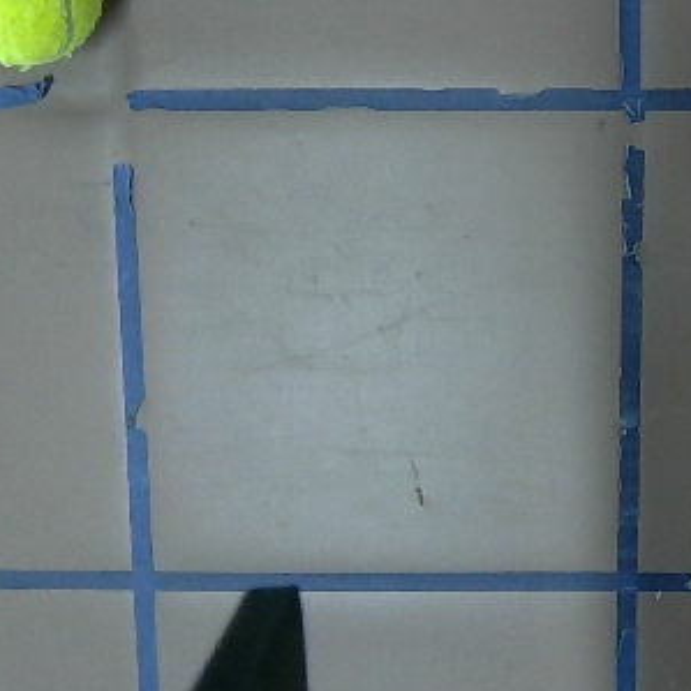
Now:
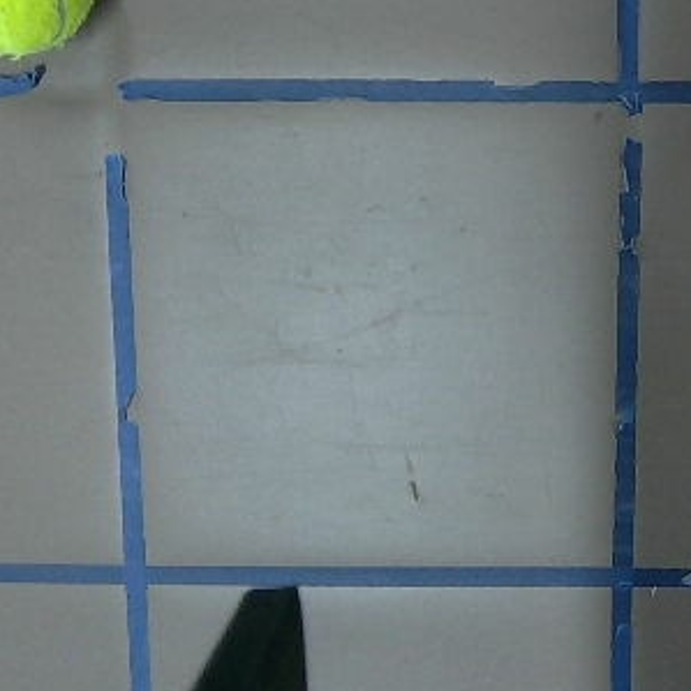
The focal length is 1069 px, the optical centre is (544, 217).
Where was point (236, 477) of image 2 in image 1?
[243, 483]
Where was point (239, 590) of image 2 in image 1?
[241, 592]
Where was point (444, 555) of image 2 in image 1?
[450, 560]
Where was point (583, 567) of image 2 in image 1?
[588, 572]
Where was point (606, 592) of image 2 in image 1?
[611, 597]
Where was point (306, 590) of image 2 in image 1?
[308, 594]
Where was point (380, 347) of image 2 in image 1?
[385, 354]
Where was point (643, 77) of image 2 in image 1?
[646, 84]
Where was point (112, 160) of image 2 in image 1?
[119, 170]
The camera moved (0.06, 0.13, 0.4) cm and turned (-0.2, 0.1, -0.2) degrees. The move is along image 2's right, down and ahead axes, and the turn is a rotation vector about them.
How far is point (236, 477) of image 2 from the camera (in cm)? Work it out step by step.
Same point in image 1: (243, 483)
Lens distortion: small
Without the rotation = (243, 483) rotated by (0.2, -0.1, 0.2) degrees = (240, 478)
Parallax in x = 240 - 236 = 4 px, too small to triangulate
Depth by eye ≈ 52.3 cm
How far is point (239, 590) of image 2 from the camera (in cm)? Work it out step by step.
Same point in image 1: (241, 592)
Lens distortion: small
Without the rotation = (241, 592) rotated by (0.2, -0.1, 0.2) degrees = (238, 587)
Parallax in y = 587 - 590 = -3 px, too small to triangulate
Depth by eye ≈ 53.3 cm
